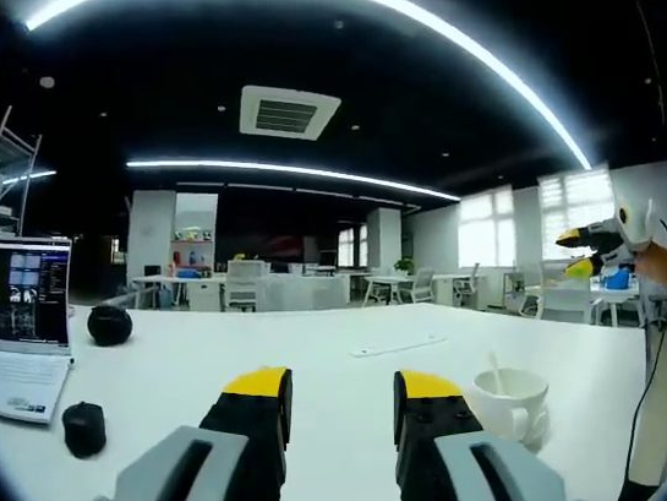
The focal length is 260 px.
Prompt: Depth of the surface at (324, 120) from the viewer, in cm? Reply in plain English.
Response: From the lens, the surface at (324, 120) is about 253.8 cm away.

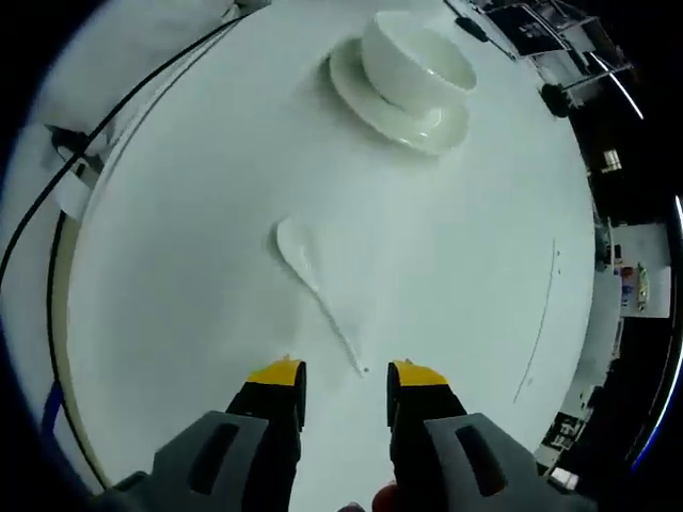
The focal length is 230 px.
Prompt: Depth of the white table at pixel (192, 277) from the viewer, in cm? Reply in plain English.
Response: From the lens, the white table at pixel (192, 277) is about 12.0 cm away.

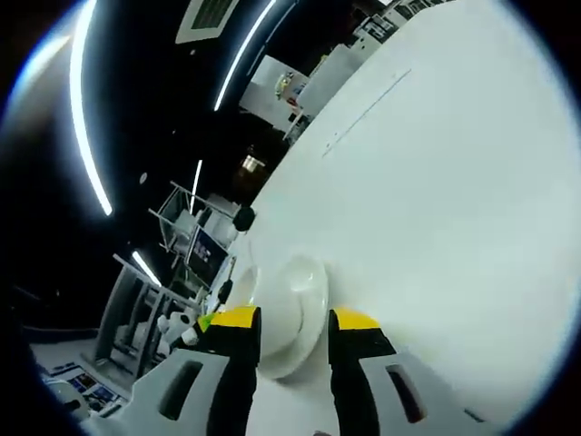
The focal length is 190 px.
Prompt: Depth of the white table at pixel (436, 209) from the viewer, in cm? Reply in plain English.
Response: From the lens, the white table at pixel (436, 209) is about 11.3 cm away.

